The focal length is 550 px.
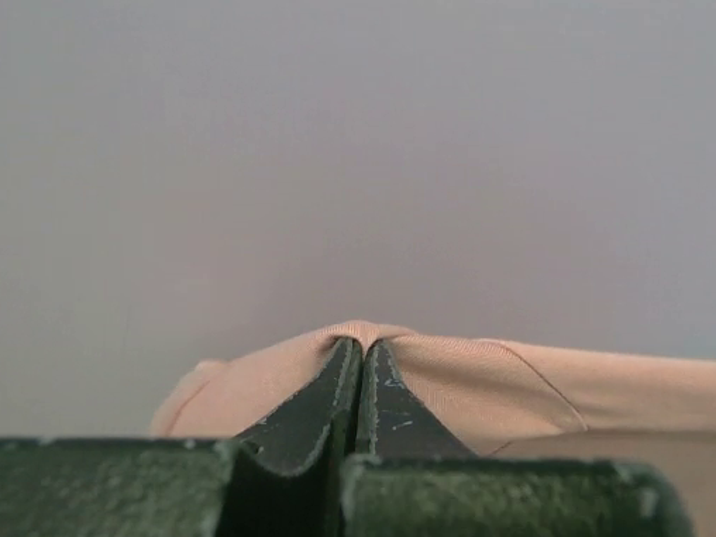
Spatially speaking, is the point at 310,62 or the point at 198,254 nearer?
the point at 310,62

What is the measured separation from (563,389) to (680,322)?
431 millimetres

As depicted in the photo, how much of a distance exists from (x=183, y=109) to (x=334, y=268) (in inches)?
5.38

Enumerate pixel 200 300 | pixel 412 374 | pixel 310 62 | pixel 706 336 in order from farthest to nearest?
pixel 706 336
pixel 200 300
pixel 310 62
pixel 412 374

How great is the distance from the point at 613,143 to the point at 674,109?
45 millimetres

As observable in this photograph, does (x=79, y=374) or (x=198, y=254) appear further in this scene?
(x=79, y=374)

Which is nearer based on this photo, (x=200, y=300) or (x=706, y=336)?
(x=200, y=300)

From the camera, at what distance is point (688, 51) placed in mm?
328

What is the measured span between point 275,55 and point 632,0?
7.78 inches

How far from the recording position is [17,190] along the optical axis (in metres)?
0.27

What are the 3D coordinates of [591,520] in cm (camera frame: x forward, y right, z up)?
(2.9, 1.3, -1.4)

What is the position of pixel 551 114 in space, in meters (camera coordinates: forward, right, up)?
(0.329, 0.117, 0.093)

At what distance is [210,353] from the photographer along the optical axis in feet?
1.24

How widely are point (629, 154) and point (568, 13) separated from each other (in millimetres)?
122

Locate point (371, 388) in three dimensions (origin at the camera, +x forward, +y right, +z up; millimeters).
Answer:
(103, 3, -22)

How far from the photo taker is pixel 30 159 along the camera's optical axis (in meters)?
0.26

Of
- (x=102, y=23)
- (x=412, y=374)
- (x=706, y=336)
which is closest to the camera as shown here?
(x=412, y=374)

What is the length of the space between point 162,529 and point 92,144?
27.2 cm

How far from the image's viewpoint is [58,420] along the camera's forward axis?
377 millimetres

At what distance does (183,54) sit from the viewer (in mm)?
253

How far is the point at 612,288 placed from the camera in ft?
1.52

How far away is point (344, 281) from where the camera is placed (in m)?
0.37

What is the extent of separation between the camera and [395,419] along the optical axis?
87 millimetres
